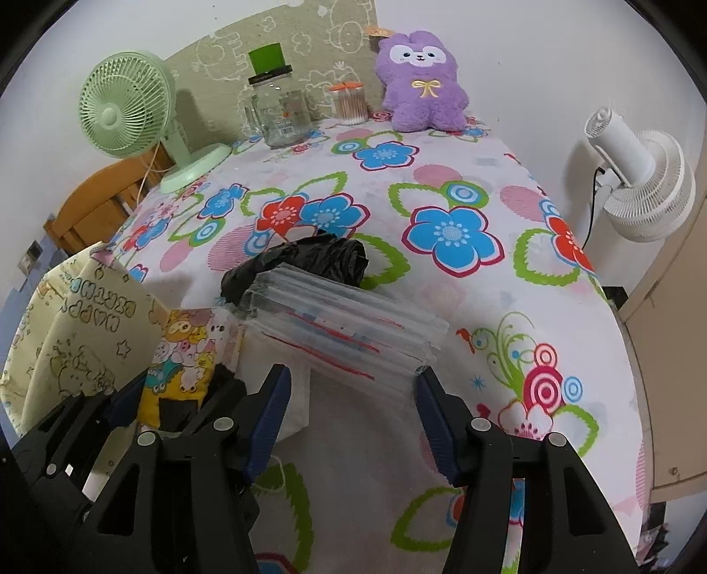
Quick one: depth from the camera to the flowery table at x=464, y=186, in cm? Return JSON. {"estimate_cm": 24.5}
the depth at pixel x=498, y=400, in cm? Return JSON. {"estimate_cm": 12.6}
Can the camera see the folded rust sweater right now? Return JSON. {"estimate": false}
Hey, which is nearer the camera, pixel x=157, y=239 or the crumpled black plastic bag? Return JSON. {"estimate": "crumpled black plastic bag"}
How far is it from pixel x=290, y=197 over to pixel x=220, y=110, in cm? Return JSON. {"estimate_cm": 41.8}
